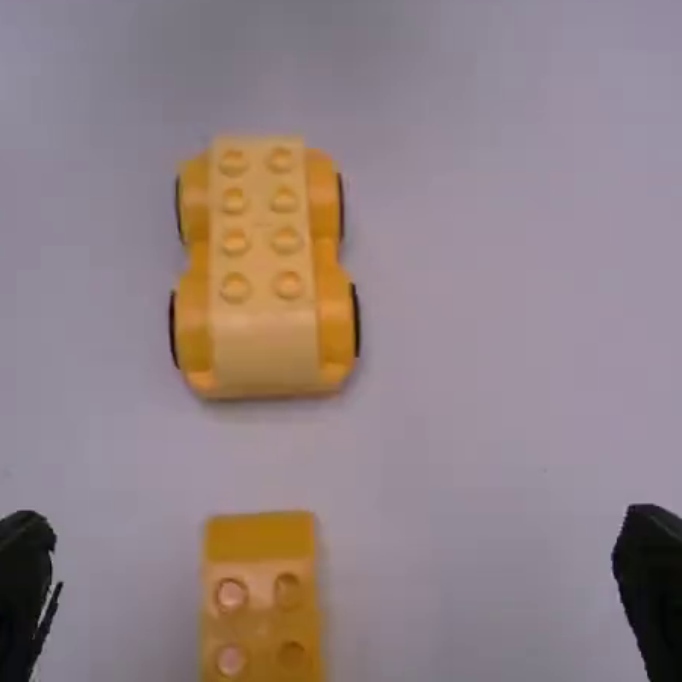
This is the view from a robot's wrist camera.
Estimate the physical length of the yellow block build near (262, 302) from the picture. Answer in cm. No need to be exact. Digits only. 9
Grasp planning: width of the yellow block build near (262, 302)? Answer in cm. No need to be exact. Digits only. 5
